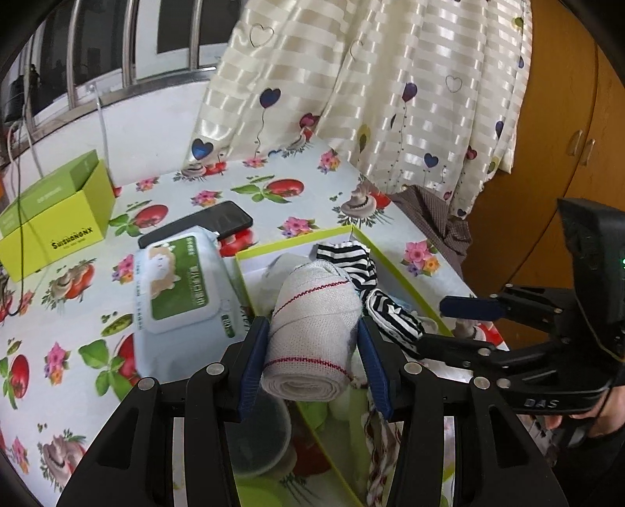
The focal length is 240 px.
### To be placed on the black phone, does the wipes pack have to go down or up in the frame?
Up.

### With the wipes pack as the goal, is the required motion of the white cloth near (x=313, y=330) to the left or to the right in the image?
Left.

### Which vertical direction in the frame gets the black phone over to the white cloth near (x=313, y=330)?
Down.

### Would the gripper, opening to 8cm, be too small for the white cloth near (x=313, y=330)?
No.

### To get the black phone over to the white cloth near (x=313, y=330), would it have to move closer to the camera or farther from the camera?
Closer.

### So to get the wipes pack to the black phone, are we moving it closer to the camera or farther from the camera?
Farther.

